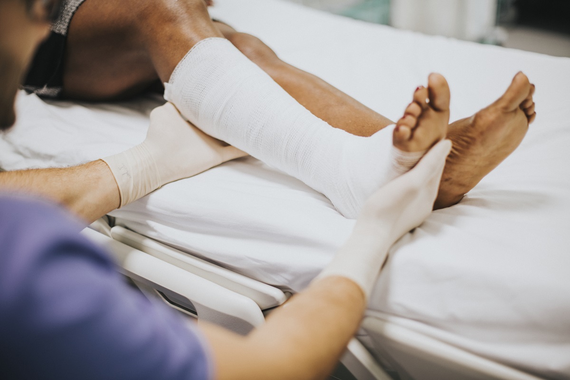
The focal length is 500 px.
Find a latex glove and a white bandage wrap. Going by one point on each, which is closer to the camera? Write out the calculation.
Latex glove: at (389, 220), depth ≈ 59.1 cm
White bandage wrap: at (281, 127), depth ≈ 68.5 cm
Depths: 59.1 < 68.5
Closer to the camera: latex glove
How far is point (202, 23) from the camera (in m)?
0.770
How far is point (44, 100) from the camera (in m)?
0.971
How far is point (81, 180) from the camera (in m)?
0.696
